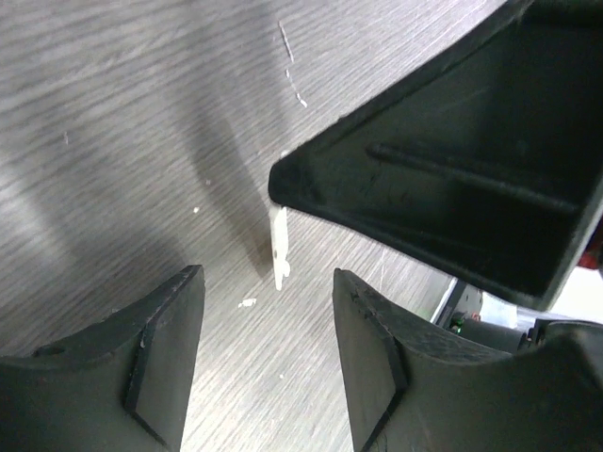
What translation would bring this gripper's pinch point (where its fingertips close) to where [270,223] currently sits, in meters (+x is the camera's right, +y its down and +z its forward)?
(-0.001, -0.020, 0.034)

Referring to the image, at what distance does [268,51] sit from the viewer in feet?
0.556

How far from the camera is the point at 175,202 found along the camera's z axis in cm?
14.2

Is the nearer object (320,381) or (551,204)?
(551,204)

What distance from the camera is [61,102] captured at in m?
0.108

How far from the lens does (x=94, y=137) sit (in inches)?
4.57

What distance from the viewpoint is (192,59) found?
0.141 m

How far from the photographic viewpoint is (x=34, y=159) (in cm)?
10.4

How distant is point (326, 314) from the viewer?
0.232 m

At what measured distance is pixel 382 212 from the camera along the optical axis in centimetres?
11.5

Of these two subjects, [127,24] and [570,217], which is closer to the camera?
[570,217]

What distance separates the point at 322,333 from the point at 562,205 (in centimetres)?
16.4

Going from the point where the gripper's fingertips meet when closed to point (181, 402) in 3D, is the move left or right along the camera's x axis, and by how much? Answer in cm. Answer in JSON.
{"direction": "left", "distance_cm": 2.0}

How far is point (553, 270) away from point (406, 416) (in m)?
0.049

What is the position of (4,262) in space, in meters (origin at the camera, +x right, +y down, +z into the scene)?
(-0.078, 0.010, 0.101)

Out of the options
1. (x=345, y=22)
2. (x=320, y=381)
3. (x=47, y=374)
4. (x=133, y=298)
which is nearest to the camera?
(x=47, y=374)

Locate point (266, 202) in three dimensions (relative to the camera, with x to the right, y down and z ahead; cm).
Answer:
(-1.6, -1.0, 18.0)

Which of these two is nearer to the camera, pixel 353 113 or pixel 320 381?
pixel 353 113

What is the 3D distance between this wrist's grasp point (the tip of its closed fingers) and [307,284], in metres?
0.068

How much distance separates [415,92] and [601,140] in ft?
0.125

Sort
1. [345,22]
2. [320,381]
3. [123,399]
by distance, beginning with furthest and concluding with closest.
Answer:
1. [320,381]
2. [345,22]
3. [123,399]

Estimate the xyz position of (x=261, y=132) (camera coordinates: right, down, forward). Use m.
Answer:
(-0.017, -0.040, 0.173)

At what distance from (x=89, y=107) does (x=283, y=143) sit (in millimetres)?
88

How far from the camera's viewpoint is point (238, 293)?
0.173m

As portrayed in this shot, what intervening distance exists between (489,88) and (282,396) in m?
0.173

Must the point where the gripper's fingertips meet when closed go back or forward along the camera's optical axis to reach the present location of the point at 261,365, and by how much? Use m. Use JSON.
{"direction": "forward", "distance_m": 0.043}

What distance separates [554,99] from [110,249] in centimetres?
12.3
